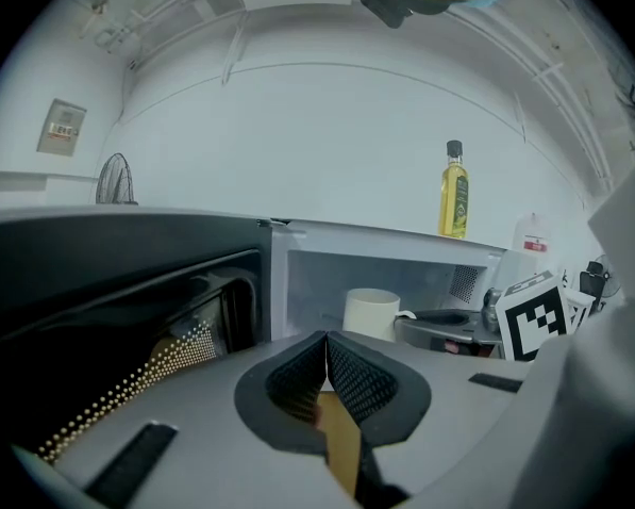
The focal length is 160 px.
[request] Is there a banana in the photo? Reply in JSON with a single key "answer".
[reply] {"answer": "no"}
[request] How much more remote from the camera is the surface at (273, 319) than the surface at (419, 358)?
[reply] 10.3 cm.
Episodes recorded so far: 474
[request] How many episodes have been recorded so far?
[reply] 474 episodes
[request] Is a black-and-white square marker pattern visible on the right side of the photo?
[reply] Yes, it is
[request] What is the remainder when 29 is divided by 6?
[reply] The remainder is 5.
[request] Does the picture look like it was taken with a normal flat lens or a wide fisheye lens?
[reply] A wide fisheye lens
